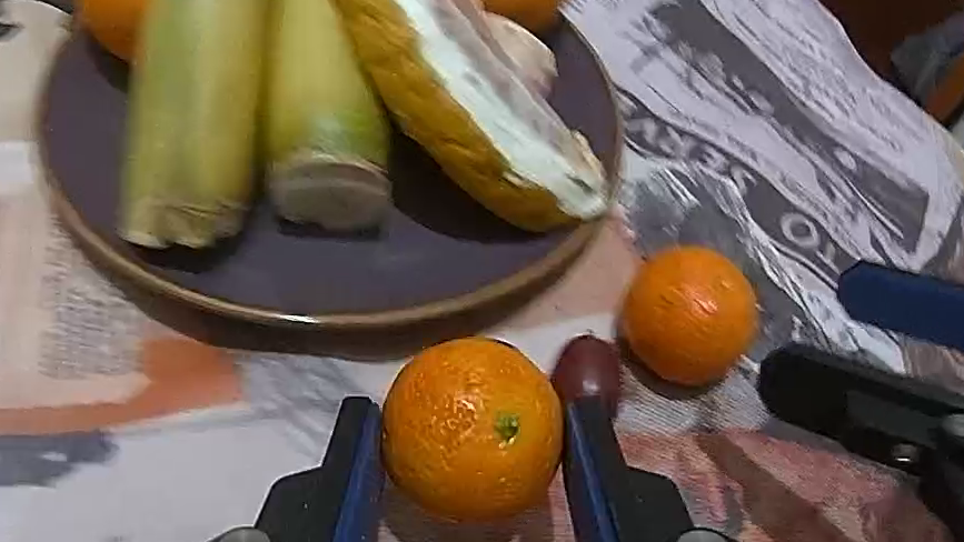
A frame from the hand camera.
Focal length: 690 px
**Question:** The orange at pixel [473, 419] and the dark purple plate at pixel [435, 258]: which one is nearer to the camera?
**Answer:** the orange

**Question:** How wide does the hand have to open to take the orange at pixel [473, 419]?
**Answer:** roughly 3.0 centimeters

